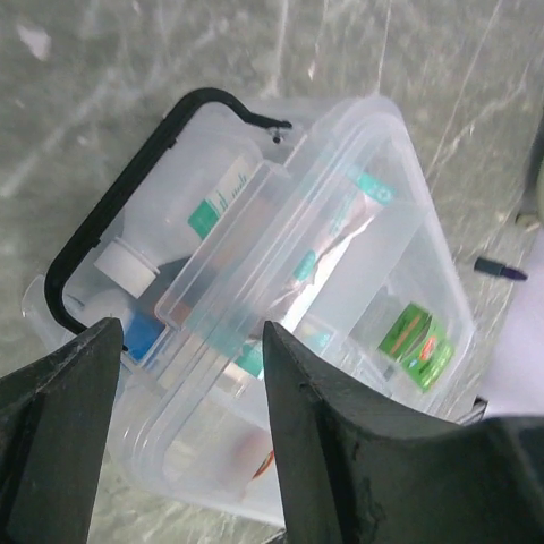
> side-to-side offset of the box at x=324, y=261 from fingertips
Right by 43 mm
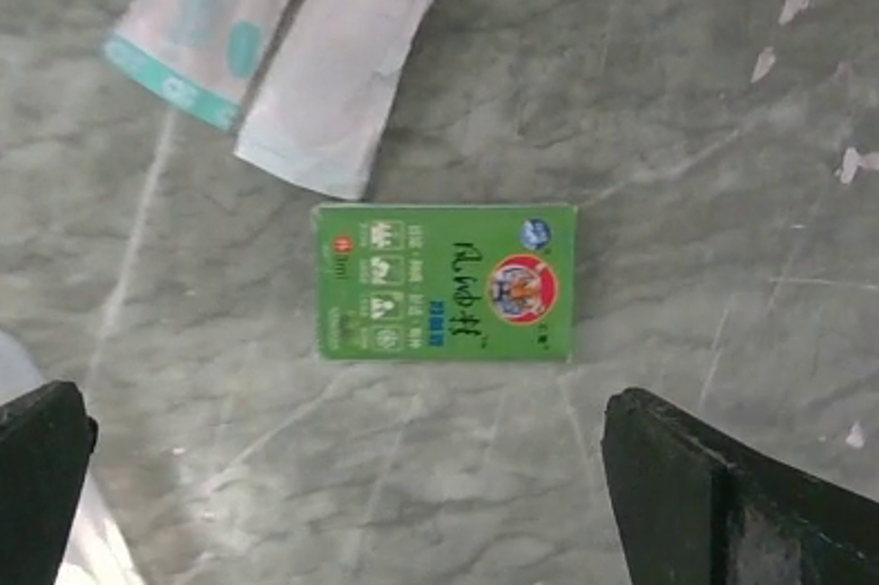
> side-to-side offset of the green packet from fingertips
Right by 18 mm
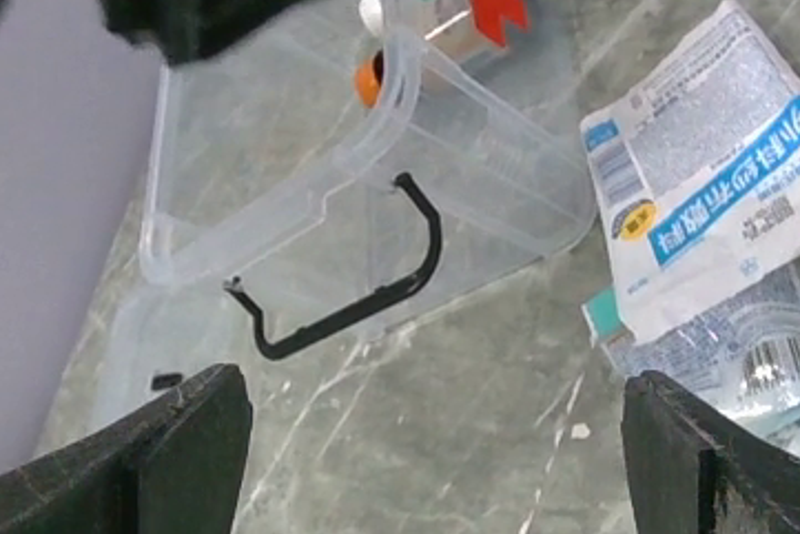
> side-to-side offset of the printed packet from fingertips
Right by 91 mm
